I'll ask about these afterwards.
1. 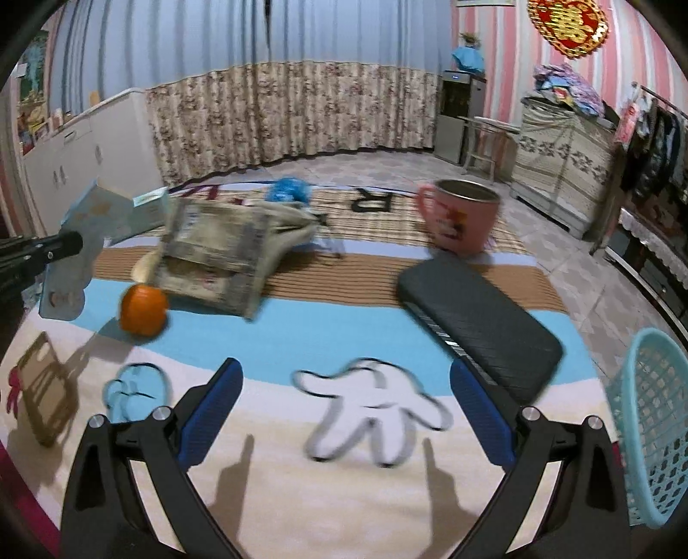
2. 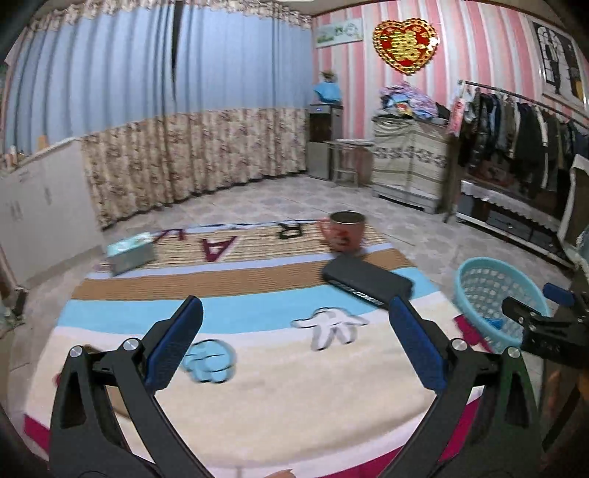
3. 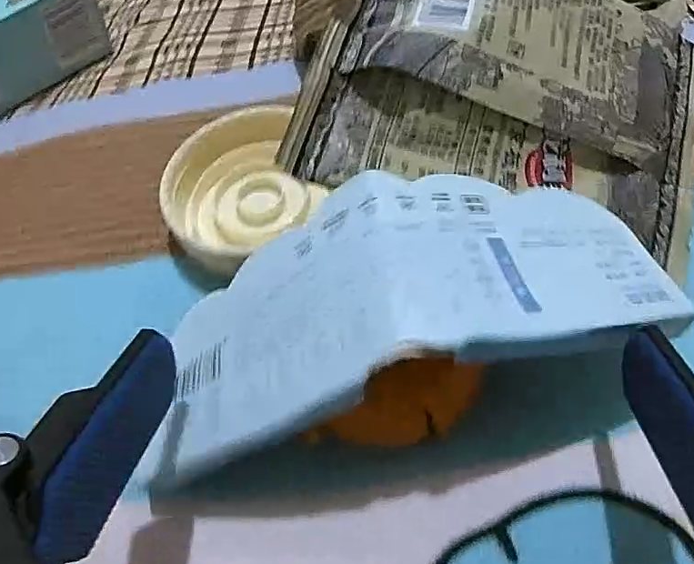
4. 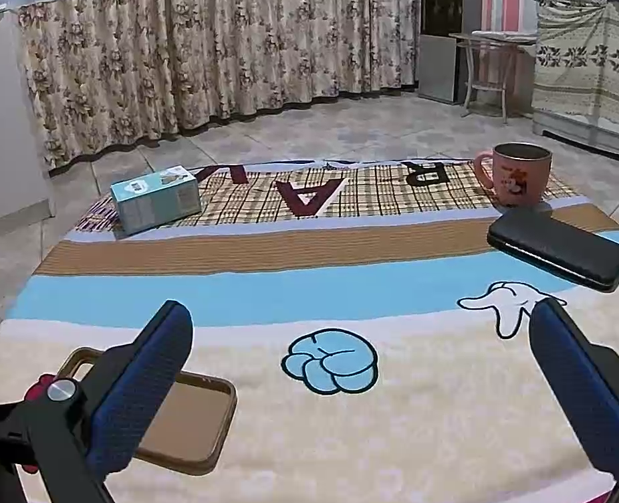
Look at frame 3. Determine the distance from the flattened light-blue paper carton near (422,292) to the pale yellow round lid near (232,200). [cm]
9.4 cm
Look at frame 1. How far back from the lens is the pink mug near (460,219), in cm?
23.9 cm
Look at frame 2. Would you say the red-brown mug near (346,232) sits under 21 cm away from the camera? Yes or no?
no
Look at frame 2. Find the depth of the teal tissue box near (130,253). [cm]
39.2 cm
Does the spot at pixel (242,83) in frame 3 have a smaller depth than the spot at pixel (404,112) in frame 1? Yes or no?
yes
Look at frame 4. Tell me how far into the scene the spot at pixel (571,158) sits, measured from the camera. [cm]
182.1 cm
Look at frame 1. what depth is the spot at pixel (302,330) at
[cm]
19.9 cm
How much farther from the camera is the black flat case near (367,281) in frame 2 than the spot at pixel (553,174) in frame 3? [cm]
20.8 cm
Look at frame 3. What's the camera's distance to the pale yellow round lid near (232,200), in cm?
18.2 cm
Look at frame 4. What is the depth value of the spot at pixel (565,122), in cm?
193.9 cm
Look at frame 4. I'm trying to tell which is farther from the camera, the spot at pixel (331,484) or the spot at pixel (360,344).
the spot at pixel (360,344)
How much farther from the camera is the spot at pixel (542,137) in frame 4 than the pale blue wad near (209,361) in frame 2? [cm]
186.5 cm
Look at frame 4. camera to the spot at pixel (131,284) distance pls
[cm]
40.3 cm
